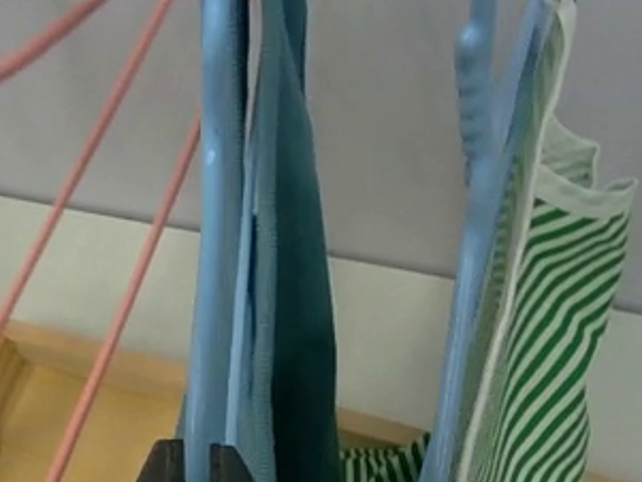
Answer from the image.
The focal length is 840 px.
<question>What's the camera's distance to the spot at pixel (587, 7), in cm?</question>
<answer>47.5 cm</answer>
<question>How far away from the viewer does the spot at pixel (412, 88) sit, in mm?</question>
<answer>549 mm</answer>
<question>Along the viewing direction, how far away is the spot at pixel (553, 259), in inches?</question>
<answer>15.8 in</answer>
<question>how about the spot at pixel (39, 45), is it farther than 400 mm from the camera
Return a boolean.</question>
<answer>true</answer>
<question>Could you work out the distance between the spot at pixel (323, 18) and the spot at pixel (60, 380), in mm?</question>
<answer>350 mm</answer>
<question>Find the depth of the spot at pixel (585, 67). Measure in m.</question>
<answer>0.506 m</answer>
